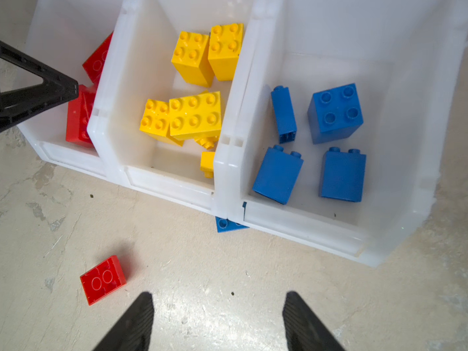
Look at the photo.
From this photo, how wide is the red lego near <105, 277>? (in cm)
Best guess: 3.1 centimeters.
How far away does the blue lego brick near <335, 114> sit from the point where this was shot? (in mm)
Estimated at 173 millimeters.
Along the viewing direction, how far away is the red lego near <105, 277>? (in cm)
The camera is 24.3 centimeters from the red lego near <105, 277>.
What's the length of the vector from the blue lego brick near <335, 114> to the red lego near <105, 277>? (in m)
About 0.271 meters.
